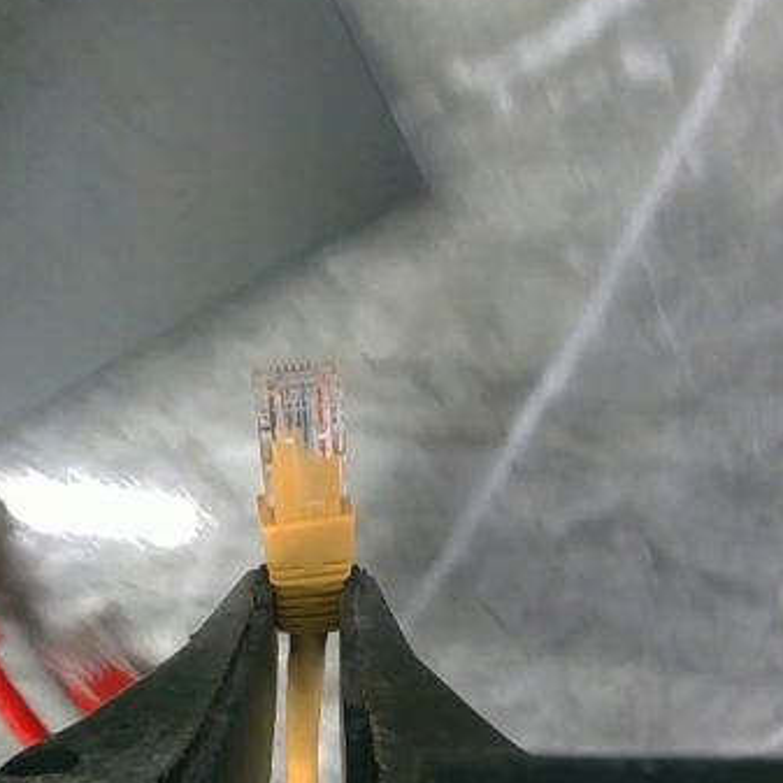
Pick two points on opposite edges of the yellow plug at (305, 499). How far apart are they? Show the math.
Physical size ≈ 1.3 cm
Edges: (259, 505), (347, 494)
Apparent size = √((347 - 259)² + (505 - 494)²) = 89 px
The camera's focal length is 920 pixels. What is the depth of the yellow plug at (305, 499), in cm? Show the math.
Depth = focal length × physical size / apparent size = 920 × 1.3 / 89 = 13.4 cm
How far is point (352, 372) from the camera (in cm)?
17.4
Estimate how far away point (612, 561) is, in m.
0.182
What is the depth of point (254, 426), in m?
0.177
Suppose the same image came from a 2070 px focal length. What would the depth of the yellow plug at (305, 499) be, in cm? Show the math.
Depth = focal length × physical size / apparent size = 2070 × 1.3 / 89 = 30.2 cm
